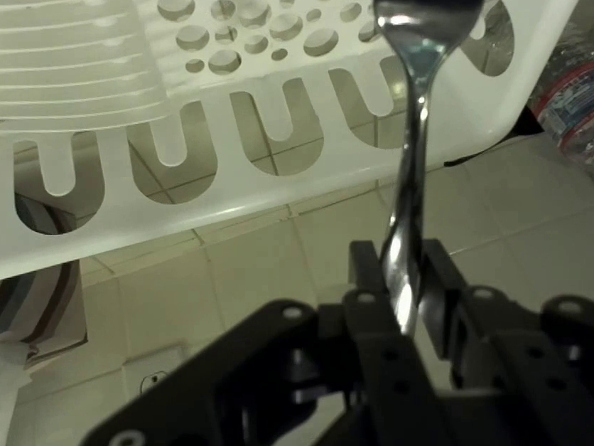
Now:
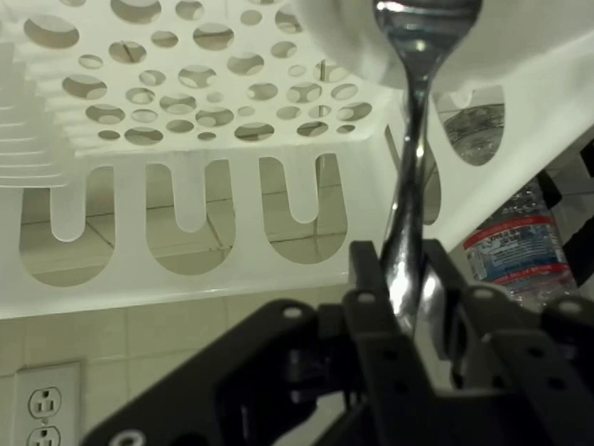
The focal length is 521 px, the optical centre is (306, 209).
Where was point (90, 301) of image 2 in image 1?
[207, 211]
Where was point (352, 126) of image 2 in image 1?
hidden
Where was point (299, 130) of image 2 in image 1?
[360, 35]
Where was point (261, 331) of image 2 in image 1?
on the gripper
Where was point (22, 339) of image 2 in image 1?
[122, 333]
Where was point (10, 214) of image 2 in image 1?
[118, 154]
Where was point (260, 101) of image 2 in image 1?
[324, 3]
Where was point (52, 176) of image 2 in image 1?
[152, 107]
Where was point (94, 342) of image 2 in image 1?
[190, 323]
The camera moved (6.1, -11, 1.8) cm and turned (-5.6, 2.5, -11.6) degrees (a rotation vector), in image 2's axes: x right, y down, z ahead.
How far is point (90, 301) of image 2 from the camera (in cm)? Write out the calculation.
Match in image 1: (207, 211)
Lens distortion: small
With the camera's turn undone = (207, 211) rotated by (5.6, -2.5, 11.6) degrees = (190, 137)
Disparity in y = 137 − 301 = -164 px
Pixels from centre = 137 − 209 = -72 px
Depth = (focal length × move down − pixels from centre × move ahead) / disparity = (521 × (-11) − (-72) × 1.8) / (-164) = (-5731 − (-129.6)) / (-164) = -5601.4 / (-164) = 34.2 cm
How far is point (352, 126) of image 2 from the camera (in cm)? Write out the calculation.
Match in image 1: hidden, so can't triangulate
Depth ≈ 39.0 cm
